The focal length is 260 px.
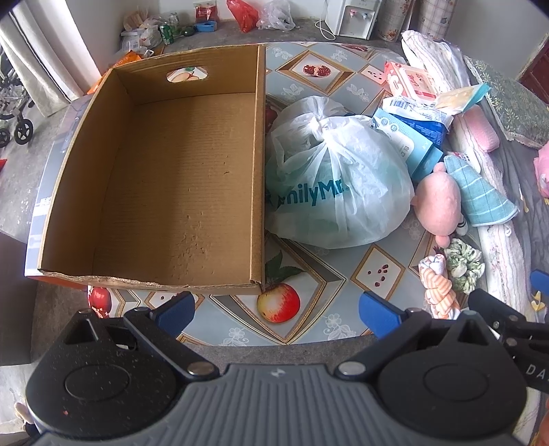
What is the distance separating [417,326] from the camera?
0.080 metres

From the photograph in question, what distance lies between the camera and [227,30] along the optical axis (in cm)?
126.0

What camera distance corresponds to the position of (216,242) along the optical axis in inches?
13.60

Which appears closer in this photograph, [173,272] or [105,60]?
[173,272]

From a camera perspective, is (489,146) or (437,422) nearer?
(437,422)

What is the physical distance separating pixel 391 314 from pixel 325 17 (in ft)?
6.496

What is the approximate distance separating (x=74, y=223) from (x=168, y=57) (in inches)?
12.24

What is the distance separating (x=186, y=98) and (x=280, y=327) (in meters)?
0.442

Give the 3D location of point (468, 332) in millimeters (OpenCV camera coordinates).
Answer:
(77, 39, 77)

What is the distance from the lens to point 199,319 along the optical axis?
327 millimetres

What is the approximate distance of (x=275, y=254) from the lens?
0.352 m

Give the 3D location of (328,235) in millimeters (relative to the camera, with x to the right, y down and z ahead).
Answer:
(64, 0, 315)

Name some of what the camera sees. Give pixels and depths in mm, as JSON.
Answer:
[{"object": "green scrunchie", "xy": [465, 264], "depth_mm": 319}, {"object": "knotted white plastic bag", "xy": [336, 185], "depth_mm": 290}, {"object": "empty cardboard box", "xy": [165, 192], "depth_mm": 366}, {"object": "orange-striped knotted cloth", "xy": [437, 285], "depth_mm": 302}, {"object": "pink plush doll", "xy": [441, 206], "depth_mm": 316}, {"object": "teal checked cloth", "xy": [480, 196], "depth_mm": 320}]

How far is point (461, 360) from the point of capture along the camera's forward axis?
5.4 centimetres

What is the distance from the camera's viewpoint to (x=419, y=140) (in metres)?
0.345

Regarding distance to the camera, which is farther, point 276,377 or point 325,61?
point 325,61

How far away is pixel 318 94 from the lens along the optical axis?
1.481 ft

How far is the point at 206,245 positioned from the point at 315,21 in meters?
1.852
